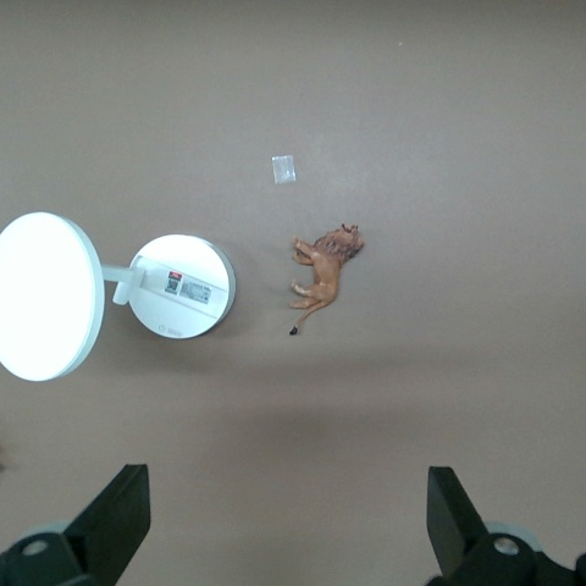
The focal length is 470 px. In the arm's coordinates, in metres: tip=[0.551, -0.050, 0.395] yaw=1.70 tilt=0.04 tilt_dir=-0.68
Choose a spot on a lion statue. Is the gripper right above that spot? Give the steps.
Lion statue: pixel (325, 271)
Going straight down, the gripper lands at: (321, 311)
Error right in the picture: about 0.006 m
Error up in the picture: about 0.049 m
Picture right, in the arm's axes = (cos(yaw), sin(yaw)) = (cos(1.70), sin(1.70)) = (-0.129, 0.992)
Picture up, in the arm's axes = (-sin(yaw), cos(yaw)) = (-0.992, -0.129)
Move = error right * picture right + error up * picture up = 0.006 * (-0.129, 0.992) + 0.049 * (-0.992, -0.129) = (-0.049, 0.000) m
New position = tip + move = (0.551, -0.050) + (-0.049, 0.000) = (0.502, -0.050) m
Length of the move = sqrt((-0.049)^2 + 0.000^2) = 0.049 m
Lined up (within 0.02 m)? 0.049 >= 0.02, so no
